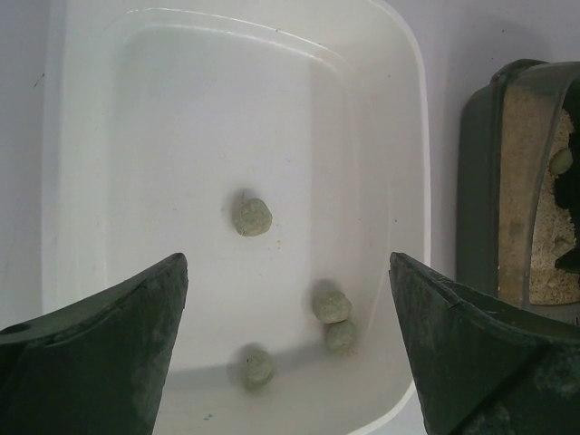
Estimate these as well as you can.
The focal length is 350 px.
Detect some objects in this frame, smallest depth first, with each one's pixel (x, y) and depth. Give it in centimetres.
- green clay ball: [254, 218], 29.9 cm
- green clay ball: [259, 370], 30.6 cm
- white plastic tray: [278, 146], 32.7 cm
- green clay ball: [333, 306], 33.1 cm
- green clay ball: [341, 337], 33.8 cm
- dark gray plastic container: [478, 261], 39.2 cm
- green clay ball: [562, 161], 49.3 cm

